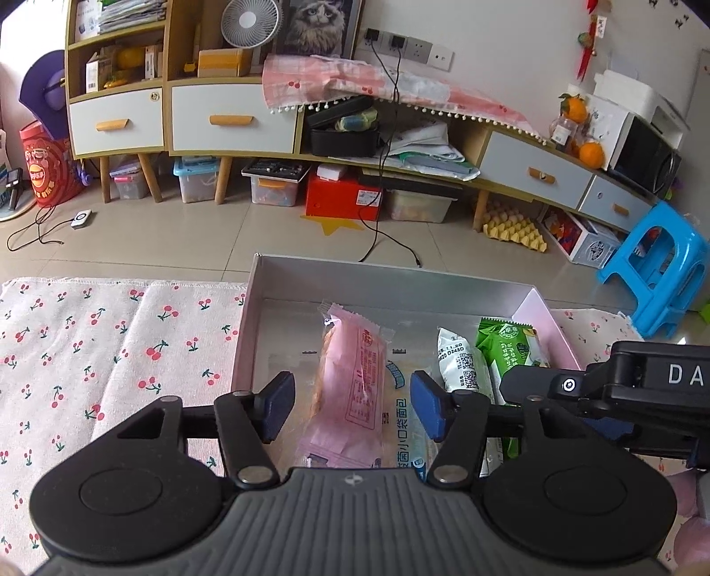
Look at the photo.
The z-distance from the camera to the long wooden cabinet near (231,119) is 0.734 m.
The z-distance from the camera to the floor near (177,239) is 0.810 m.
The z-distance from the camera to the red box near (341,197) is 0.939 m.
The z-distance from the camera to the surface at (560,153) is 0.844 m.
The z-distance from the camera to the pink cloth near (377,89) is 0.730 m.
